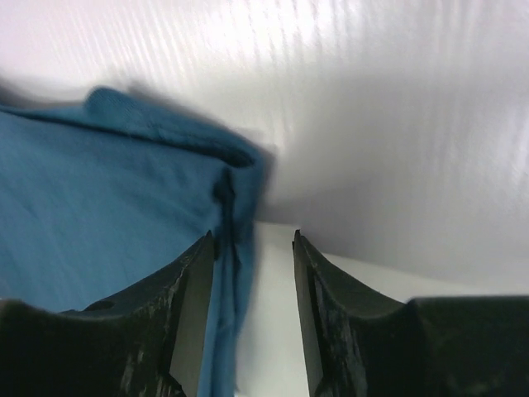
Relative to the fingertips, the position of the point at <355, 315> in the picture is lower.
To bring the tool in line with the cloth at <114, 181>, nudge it left.
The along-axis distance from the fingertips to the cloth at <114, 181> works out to 2.6cm.
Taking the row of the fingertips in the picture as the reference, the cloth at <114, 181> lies above it.
